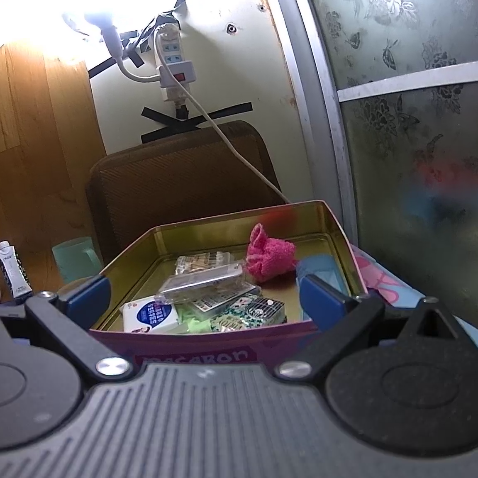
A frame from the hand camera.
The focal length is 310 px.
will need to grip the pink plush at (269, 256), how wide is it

6.3 centimetres

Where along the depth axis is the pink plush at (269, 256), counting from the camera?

37.4 centimetres

